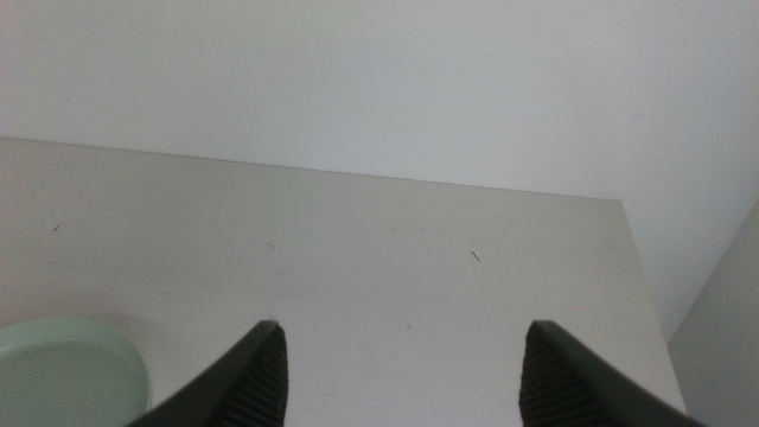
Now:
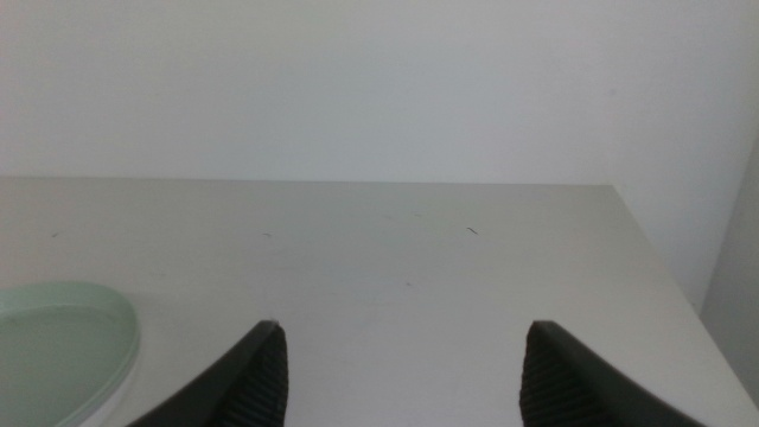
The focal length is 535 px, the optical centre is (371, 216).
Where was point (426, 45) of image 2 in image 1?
[446, 51]
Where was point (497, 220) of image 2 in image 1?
[500, 242]
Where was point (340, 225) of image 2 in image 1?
[343, 239]
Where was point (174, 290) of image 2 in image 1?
[179, 318]
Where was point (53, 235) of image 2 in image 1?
[53, 231]
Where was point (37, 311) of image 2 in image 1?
[45, 343]
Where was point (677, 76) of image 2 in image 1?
[708, 105]
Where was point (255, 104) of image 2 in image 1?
[258, 93]
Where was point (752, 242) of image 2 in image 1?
[747, 269]
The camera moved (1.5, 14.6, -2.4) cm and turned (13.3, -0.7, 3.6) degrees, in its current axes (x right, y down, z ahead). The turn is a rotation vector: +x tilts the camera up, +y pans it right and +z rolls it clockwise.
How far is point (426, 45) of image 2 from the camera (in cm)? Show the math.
In image 1: (446, 51)
Lens distortion: small
Without the rotation = (446, 51) rotated by (-13.3, 0.7, -3.6) degrees = (443, 176)
Disparity in y = 176 - 45 = 131 px
Pixels from centre = 176 - 216 = -40 px
Depth = (focal length * move down - pixels from centre * move ahead) / disparity = (535 * 14.6 - (-40) * (-2.4)) / 131 = (7811 - 96) / 131 = 7715 / 131 = 58.9 cm
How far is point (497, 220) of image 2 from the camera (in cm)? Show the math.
In image 1: (500, 242)
Lens distortion: small
Without the rotation = (500, 242) rotated by (-13.3, 0.7, -3.6) degrees = (517, 362)
Disparity in y = 362 - 220 = 142 px
Pixels from centre = 362 - 216 = 146 px
Depth = (focal length * move down - pixels from centre * move ahead) / disparity = (535 * 14.6 - 146 * (-2.4)) / 142 = (7811 - (-350.4)) / 142 = 8161.4 / 142 = 57.5 cm
